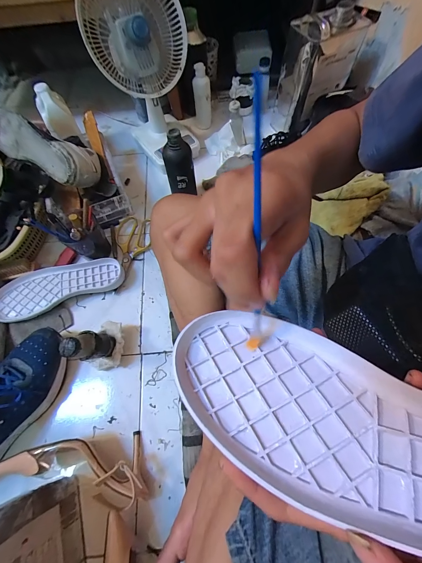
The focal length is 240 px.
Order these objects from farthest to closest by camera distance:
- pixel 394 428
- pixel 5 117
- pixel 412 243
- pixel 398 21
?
pixel 398 21 → pixel 5 117 → pixel 412 243 → pixel 394 428

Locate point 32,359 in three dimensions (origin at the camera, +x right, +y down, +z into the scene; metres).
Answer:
(-0.323, 0.141, 0.439)

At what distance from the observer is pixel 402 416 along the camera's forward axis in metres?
0.154

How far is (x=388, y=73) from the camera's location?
59.2 centimetres

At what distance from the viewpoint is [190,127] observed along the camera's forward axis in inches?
29.97

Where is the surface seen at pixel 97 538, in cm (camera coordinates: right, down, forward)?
(-18.2, 41.2, 38.9)

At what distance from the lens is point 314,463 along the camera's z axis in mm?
148

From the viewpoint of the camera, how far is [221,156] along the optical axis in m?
0.713

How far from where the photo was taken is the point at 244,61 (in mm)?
822

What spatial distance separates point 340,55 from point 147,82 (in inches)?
18.26

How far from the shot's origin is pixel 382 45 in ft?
1.986

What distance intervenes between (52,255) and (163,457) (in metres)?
0.516

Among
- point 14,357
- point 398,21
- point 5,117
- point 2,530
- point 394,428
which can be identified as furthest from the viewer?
point 398,21

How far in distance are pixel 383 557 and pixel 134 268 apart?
55.3 centimetres

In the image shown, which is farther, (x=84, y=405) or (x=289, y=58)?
(x=289, y=58)

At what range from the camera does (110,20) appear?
495mm

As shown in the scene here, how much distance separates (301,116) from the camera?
679 millimetres

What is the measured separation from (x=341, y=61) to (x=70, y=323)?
88.9 centimetres

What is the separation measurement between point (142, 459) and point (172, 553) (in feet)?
0.456

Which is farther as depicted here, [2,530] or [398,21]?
[398,21]

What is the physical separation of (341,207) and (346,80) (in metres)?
0.408

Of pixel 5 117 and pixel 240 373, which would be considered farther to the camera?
pixel 5 117

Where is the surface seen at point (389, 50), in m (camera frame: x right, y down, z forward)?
(0.434, -0.560, 0.588)
